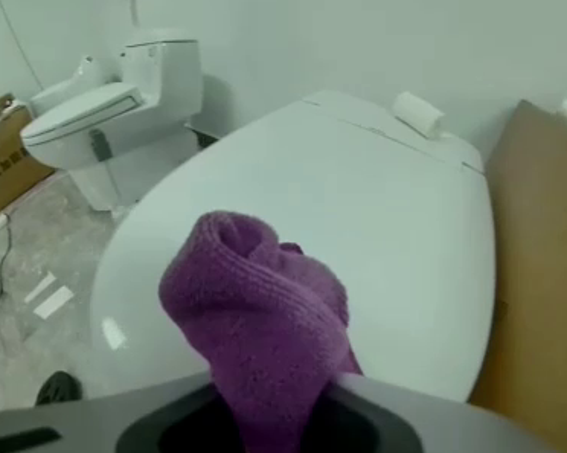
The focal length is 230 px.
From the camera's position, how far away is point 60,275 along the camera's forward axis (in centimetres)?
61.9

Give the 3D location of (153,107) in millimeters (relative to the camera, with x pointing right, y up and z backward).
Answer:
(-474, 455, -748)

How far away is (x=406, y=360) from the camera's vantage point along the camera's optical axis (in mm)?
142

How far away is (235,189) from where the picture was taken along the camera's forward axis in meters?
0.254

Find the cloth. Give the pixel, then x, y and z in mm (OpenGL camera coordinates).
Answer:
[256,324], at (-8, -31, -68)

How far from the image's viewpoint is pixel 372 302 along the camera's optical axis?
0.571 ft

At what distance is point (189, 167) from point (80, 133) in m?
0.668

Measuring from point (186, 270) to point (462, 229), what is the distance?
30.7cm

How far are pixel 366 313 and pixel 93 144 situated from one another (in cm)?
83.8

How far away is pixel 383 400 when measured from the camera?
2.42 inches

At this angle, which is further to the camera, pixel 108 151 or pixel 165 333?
pixel 108 151

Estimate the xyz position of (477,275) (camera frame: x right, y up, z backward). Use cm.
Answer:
(20.6, -4.5, -20.0)

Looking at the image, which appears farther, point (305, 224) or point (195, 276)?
point (305, 224)

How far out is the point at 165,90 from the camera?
0.751 metres

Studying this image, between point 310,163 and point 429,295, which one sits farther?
point 310,163

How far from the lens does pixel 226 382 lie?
67 millimetres

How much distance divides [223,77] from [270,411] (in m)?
1.218

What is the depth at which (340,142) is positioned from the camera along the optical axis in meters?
0.356
